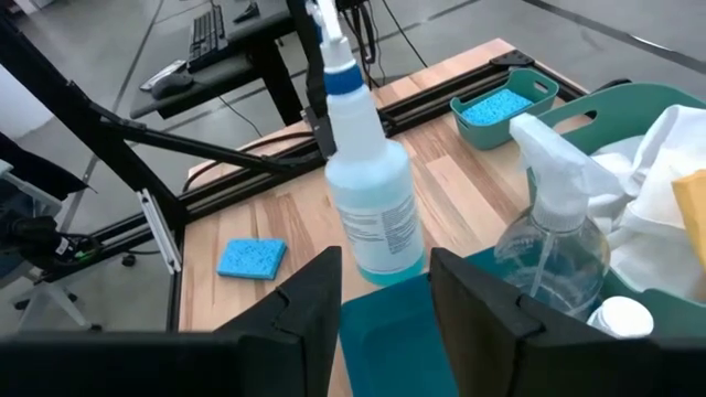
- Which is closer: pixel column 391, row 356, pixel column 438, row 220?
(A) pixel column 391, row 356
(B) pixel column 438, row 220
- A
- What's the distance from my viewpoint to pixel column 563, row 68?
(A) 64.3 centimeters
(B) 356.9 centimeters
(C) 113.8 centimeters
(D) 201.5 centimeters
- D
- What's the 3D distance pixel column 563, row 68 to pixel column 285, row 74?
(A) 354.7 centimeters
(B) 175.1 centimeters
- B
